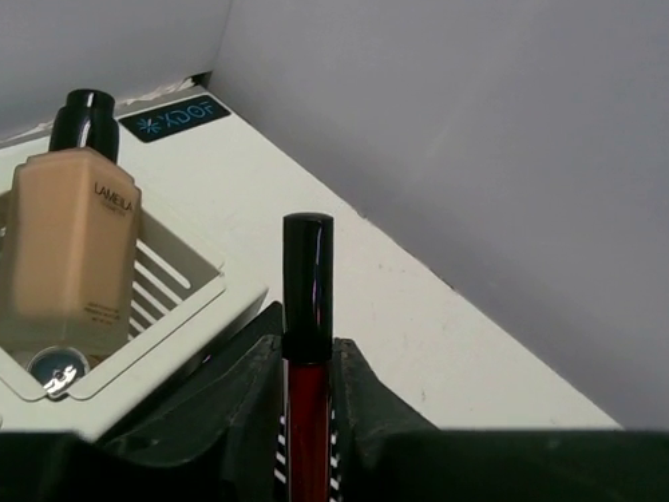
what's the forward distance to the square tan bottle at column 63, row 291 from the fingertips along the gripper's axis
Still 2.3 cm.

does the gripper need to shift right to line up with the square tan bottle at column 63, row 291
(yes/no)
No

